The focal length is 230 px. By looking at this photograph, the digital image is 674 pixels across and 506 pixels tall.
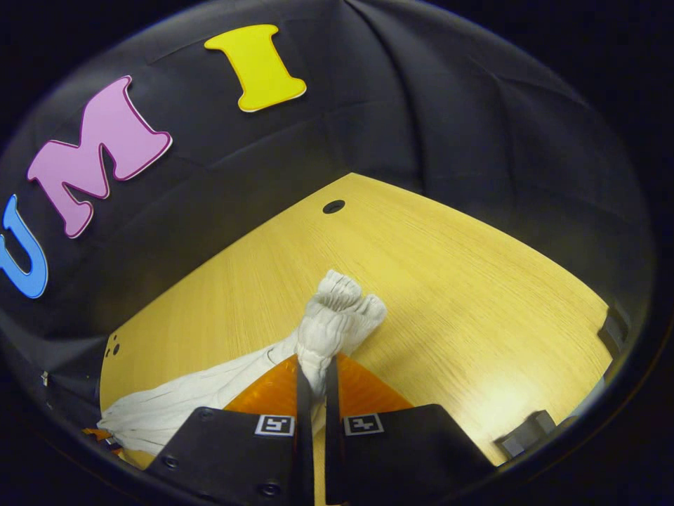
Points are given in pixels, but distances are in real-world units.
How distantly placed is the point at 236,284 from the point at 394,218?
1.132 ft

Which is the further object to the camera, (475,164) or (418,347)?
(475,164)

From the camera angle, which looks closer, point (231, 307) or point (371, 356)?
point (371, 356)

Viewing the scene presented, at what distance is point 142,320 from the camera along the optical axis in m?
0.455

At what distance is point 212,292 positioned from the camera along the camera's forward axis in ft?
1.429

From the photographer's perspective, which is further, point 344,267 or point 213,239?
point 213,239

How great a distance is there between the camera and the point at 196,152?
1.224ft

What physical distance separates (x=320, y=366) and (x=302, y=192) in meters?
0.554

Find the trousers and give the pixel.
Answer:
(331, 316)

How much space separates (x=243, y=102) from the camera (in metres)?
0.355

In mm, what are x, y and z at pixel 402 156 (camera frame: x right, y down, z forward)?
(200, -322, 591)

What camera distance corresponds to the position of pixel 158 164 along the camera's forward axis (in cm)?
33.2

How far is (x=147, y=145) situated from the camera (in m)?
0.288

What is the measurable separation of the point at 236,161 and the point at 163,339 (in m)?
0.502

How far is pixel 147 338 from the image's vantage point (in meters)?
0.388

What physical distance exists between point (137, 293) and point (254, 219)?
0.452 m

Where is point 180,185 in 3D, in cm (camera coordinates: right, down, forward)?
(-34.6, -17.7, 39.2)

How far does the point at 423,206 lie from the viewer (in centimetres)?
40.5
